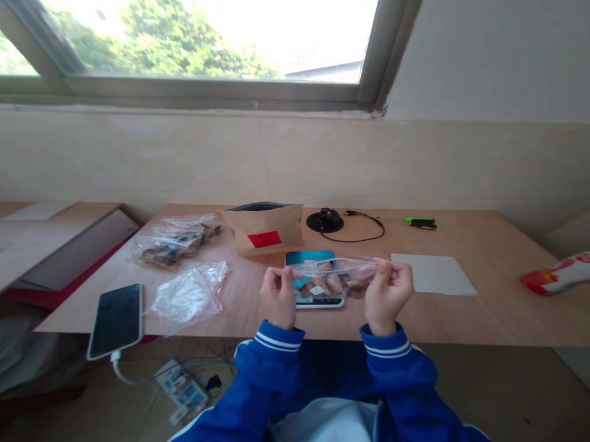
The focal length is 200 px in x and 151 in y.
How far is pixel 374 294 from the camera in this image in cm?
26.9

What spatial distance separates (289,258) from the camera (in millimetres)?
503

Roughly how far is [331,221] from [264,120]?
0.411m

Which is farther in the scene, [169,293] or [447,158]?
[447,158]

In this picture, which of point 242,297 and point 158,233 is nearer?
point 242,297

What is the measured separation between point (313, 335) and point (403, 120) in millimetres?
677

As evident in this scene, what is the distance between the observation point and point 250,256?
0.534 m

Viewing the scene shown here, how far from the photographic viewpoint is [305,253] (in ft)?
1.700

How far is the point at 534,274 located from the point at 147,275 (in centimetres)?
92.5

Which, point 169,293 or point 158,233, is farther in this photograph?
point 158,233

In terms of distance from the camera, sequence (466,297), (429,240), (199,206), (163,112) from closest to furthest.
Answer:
(466,297), (163,112), (429,240), (199,206)

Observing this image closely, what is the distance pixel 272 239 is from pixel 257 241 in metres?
0.035

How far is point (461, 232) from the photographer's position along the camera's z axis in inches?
23.66

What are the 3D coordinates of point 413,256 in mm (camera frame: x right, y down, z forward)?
(334, 134, 533)

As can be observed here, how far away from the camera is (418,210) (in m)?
0.700

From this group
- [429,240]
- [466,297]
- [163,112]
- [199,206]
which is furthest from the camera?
[199,206]

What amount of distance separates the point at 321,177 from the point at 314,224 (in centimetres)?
20.4

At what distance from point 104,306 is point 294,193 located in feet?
1.939

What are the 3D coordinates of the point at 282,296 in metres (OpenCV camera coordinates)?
(-0.019, 0.153, 0.298)

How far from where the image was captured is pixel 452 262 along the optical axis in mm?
509

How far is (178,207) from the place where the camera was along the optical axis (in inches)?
28.69

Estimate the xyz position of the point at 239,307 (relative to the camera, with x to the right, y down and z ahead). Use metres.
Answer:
(-0.121, 0.252, 0.431)

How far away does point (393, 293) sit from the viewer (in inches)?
10.19
